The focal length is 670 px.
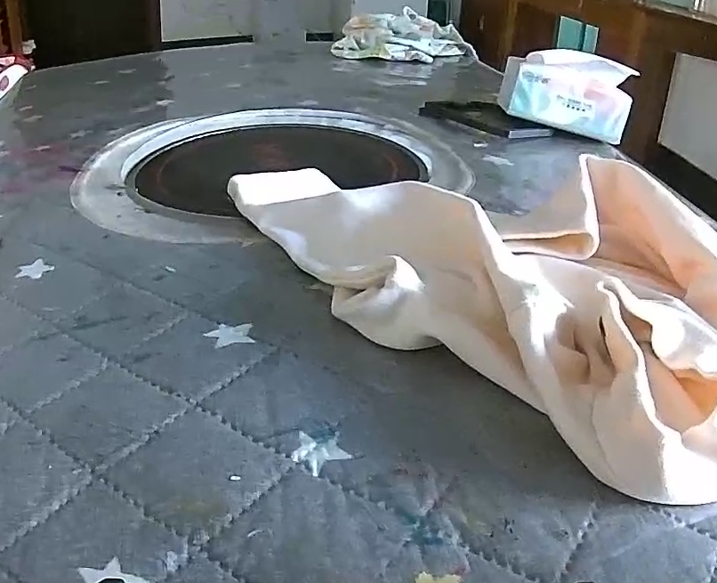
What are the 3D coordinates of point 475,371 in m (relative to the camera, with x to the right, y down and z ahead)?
(0.055, 0.037, 0.306)

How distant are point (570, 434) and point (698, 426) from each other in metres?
0.057

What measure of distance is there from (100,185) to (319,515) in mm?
378

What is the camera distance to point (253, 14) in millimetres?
4166

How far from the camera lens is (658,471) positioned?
0.223m

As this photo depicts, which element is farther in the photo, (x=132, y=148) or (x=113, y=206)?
(x=132, y=148)

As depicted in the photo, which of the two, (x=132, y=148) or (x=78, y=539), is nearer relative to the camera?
(x=78, y=539)

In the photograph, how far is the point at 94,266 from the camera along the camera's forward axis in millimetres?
384

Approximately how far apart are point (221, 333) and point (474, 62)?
790mm

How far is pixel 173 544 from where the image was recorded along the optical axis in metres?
0.213

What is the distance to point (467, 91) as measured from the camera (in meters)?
0.803

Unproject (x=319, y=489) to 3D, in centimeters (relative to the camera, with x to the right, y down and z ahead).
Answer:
(-1.5, 7.3, 23.9)

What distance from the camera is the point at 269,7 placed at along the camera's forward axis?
4.139 m

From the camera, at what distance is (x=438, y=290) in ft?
1.009

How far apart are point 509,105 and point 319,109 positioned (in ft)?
0.646

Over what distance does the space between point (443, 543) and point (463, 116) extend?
0.523 metres

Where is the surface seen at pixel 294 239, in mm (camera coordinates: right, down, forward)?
(-37, -31, 391)

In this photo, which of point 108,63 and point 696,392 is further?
point 108,63

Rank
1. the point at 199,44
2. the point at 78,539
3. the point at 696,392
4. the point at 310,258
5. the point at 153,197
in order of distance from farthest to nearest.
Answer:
1. the point at 199,44
2. the point at 153,197
3. the point at 310,258
4. the point at 696,392
5. the point at 78,539

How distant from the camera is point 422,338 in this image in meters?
0.306

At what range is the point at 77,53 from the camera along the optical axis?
4.065 metres

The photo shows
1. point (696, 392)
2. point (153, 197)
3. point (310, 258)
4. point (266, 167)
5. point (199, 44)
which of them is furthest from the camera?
point (199, 44)

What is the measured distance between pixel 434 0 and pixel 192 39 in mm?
1621
